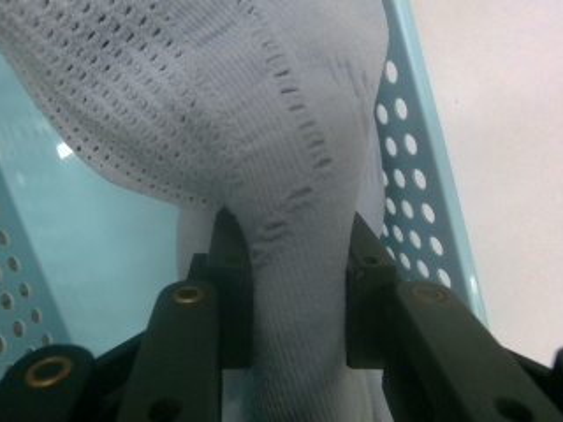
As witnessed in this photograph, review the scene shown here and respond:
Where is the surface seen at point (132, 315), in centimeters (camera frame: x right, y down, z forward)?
(-9.0, 6.3, 22.2)

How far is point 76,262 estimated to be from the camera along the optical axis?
8.35 inches

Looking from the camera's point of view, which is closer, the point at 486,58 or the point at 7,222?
the point at 7,222

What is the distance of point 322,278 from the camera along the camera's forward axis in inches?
3.26

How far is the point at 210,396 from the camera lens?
0.050m

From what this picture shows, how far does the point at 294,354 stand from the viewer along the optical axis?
8.2 cm

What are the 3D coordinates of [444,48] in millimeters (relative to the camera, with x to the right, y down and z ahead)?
(95, -95, 232)

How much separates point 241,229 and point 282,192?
1.3 cm

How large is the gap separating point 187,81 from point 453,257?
0.415 feet

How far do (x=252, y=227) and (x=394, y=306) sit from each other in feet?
0.108

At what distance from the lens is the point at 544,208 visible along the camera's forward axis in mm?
257

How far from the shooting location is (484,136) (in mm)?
244

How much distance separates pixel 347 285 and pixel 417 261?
0.115 meters

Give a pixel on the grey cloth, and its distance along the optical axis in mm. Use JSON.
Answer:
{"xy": [226, 132], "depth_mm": 83}

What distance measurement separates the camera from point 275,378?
0.083m

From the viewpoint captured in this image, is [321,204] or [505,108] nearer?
[321,204]

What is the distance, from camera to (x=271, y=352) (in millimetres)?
82

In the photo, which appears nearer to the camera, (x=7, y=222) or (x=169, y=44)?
(x=169, y=44)
